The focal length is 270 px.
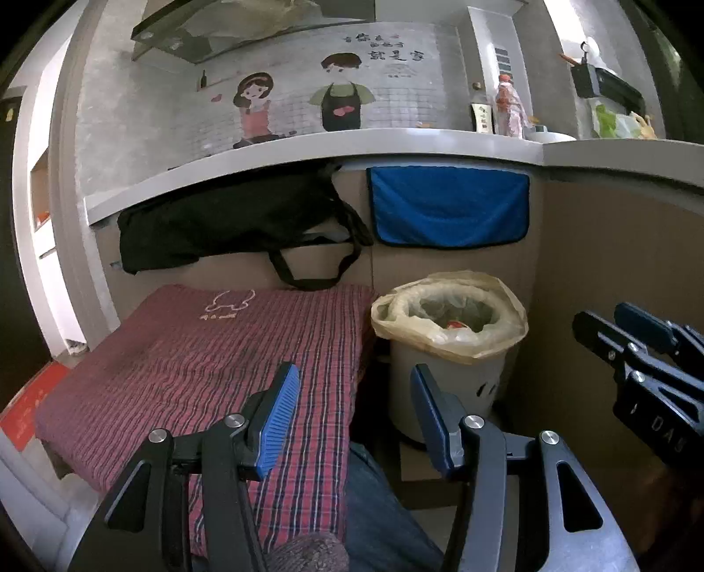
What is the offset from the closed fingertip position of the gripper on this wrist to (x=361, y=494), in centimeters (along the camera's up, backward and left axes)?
(-14.5, -6.8, -0.8)

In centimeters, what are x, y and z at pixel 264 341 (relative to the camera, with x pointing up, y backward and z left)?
(-7.2, -42.1, 14.4)

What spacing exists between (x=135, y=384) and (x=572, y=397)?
0.809 m

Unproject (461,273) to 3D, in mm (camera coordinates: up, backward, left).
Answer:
(52, -568, -243)

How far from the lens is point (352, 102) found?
0.901 meters

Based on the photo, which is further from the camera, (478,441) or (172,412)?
(172,412)

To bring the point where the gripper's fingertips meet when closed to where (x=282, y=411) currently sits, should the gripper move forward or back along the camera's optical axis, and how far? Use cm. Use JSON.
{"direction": "back", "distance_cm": 4.0}

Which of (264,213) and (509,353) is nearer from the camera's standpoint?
(264,213)

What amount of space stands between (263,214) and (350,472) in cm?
49.9

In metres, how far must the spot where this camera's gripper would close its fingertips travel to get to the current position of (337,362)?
0.241

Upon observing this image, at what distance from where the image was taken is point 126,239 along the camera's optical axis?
55.7 centimetres

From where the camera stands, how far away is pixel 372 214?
21.13 inches

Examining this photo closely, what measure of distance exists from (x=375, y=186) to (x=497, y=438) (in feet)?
1.687

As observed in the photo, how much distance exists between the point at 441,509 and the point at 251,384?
56.0 cm

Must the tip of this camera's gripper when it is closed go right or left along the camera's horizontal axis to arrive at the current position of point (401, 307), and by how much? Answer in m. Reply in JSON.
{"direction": "right", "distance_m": 0.088}

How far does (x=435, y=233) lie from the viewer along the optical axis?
53.3 cm

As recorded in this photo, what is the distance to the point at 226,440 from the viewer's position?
0.064 m

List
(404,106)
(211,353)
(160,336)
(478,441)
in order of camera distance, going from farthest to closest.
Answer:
(404,106) → (160,336) → (211,353) → (478,441)

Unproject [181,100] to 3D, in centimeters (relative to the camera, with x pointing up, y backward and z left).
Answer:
(99.4, -88.0, 86.2)

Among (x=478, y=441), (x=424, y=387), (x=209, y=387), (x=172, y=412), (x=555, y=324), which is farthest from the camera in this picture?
(x=555, y=324)

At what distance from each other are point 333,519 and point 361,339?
28.8cm

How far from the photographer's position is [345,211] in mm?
510

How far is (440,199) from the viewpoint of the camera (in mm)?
507

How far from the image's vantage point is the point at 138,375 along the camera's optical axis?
327 mm

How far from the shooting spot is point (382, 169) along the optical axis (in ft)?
1.629

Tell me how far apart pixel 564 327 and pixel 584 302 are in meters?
0.085

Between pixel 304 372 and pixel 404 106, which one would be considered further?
pixel 404 106
